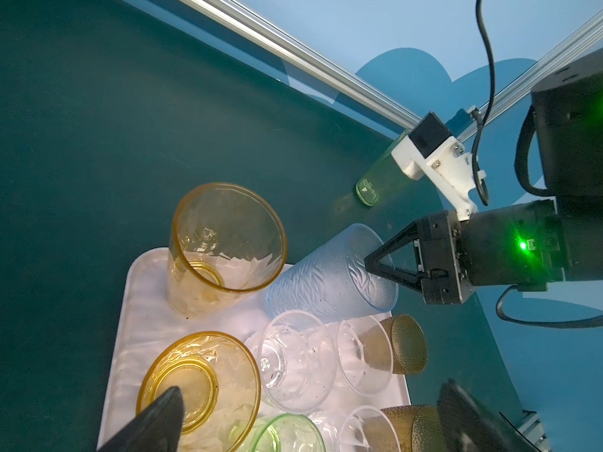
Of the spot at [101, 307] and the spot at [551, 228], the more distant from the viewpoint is the spot at [101, 307].
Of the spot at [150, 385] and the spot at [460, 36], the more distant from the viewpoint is the spot at [460, 36].
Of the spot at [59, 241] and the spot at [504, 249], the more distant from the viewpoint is the spot at [59, 241].
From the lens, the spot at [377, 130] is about 27.5 inches away.
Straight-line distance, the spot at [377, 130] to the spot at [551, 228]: 23.6 inches.
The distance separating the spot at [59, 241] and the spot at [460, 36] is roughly 30.1 inches.
